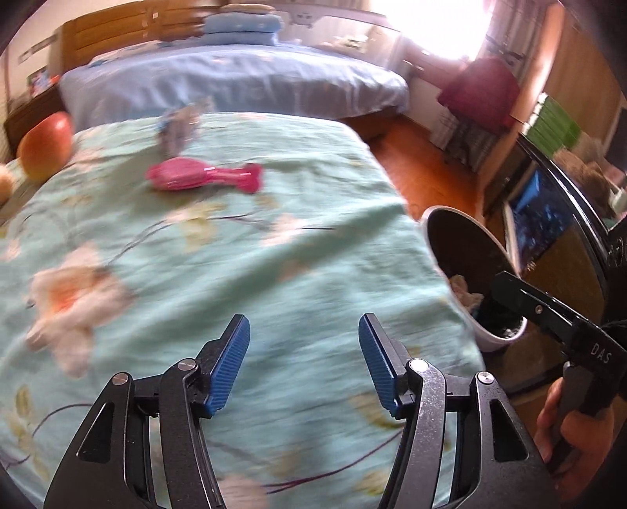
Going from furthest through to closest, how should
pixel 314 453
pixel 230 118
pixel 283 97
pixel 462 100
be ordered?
1. pixel 462 100
2. pixel 283 97
3. pixel 230 118
4. pixel 314 453

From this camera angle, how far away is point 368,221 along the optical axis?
19.4cm

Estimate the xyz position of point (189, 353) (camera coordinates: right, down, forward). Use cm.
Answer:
(-6.0, 5.1, 11.2)

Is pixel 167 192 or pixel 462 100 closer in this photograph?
pixel 167 192

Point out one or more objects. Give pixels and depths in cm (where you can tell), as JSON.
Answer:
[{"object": "dark TV cabinet", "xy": [557, 235]}, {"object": "cloth", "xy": [235, 274], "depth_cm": 14.4}, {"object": "crumpled clear wrapper", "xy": [178, 125]}]

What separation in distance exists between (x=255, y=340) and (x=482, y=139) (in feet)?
8.045

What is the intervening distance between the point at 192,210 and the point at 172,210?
0.058 feet

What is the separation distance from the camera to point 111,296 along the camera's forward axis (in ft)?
0.384

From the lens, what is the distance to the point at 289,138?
263 millimetres

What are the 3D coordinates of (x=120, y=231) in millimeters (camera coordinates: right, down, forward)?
(-140, -21, 148)

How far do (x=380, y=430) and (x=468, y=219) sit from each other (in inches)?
12.40

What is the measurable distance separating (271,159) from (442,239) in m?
0.264

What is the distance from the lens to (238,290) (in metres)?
0.139

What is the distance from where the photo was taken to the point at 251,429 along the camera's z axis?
0.095 meters

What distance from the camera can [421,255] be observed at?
186 millimetres

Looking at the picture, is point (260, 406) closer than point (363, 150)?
Yes

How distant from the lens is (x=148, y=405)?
60 millimetres

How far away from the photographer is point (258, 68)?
45.4 cm
